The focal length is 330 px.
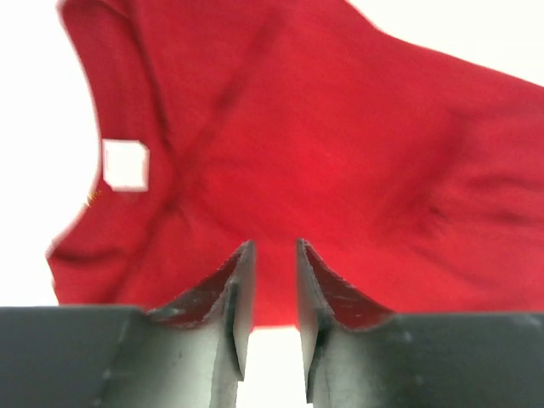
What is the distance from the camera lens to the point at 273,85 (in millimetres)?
217

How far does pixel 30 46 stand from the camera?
18.0 centimetres

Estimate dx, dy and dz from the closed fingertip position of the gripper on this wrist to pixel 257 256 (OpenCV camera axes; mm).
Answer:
(-13, 19, 98)

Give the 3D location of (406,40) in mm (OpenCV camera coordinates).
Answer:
(101, -129, 257)

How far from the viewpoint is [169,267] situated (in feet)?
0.74

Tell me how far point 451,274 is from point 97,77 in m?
0.33

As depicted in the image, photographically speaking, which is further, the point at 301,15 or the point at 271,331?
the point at 271,331

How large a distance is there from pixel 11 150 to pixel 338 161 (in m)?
0.21

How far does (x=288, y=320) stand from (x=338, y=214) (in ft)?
0.32

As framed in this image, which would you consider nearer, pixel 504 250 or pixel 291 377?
pixel 291 377

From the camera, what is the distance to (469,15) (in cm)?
27.2

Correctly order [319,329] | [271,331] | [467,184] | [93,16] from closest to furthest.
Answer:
[319,329] < [93,16] < [271,331] < [467,184]

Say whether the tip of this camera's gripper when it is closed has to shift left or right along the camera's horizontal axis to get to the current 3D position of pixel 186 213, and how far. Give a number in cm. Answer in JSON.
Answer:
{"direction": "left", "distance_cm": 5.8}

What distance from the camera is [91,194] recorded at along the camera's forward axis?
0.677ft

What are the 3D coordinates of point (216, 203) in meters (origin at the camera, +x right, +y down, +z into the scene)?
(-0.041, -0.001, 0.225)

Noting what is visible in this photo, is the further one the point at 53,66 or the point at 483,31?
the point at 483,31

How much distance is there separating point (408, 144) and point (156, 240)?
20.2 centimetres

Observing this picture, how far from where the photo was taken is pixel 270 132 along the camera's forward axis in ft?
0.73

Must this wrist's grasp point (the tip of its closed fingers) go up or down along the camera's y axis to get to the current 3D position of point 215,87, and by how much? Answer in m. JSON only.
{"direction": "up", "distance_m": 0.091}

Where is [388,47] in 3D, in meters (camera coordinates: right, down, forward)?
(0.081, -0.115, 0.240)

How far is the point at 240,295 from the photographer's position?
0.09 m

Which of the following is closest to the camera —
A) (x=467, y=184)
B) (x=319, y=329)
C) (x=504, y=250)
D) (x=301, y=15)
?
(x=319, y=329)

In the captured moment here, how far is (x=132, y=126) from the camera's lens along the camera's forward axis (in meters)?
0.20

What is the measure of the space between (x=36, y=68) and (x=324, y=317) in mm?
209

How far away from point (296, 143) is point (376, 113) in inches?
2.70

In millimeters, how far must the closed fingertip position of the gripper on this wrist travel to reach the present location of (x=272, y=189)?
91

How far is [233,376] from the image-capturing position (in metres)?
0.08
